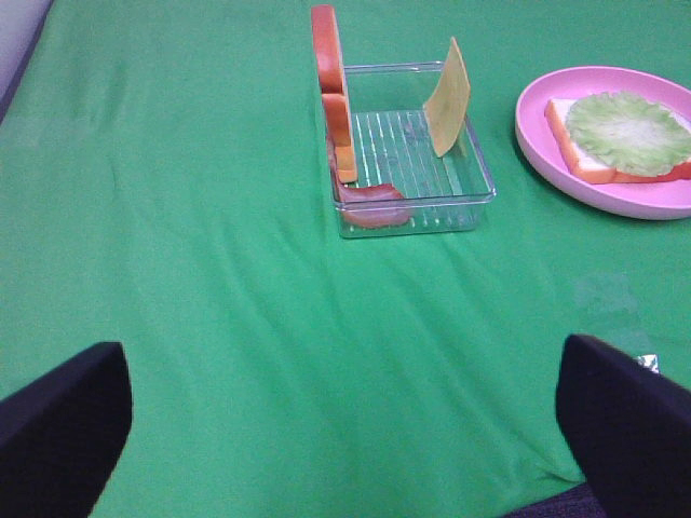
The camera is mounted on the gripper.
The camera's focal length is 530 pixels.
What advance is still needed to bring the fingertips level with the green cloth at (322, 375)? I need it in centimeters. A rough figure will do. The forward offset of the green cloth from the gripper's fingertips along the approach axis is 22 cm.
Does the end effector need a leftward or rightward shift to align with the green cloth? The green cloth lies to the gripper's left.
